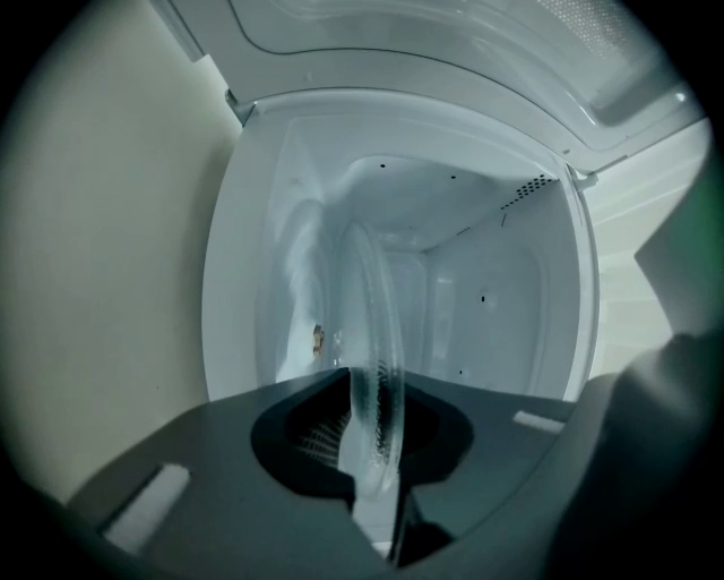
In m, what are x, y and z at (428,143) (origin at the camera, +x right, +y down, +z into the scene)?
(0.039, -0.080, 0.075)

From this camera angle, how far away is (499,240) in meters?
0.136

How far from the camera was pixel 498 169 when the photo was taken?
0.078 m

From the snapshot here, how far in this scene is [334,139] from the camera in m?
0.076

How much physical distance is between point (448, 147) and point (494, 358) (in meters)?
0.196

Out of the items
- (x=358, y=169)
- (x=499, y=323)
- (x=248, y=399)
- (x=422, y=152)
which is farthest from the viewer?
(x=499, y=323)

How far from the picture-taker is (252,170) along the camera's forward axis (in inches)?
2.46

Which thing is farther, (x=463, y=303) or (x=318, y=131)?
(x=463, y=303)

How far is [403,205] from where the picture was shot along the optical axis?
0.183 meters

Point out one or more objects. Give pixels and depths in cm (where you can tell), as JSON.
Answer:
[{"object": "wall", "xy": [103, 250]}, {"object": "clear plate", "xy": [373, 330]}, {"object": "white microwave", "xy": [498, 296], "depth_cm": 14.9}]

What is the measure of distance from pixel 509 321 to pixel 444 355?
14.4 centimetres

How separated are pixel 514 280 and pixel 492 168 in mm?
100

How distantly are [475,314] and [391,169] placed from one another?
191 mm

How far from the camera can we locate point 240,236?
0.208 feet

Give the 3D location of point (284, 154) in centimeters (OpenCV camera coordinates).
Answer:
(-3.6, -6.4, 6.7)

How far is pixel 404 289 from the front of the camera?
30.8 centimetres

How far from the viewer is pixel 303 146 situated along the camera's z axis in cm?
7.7
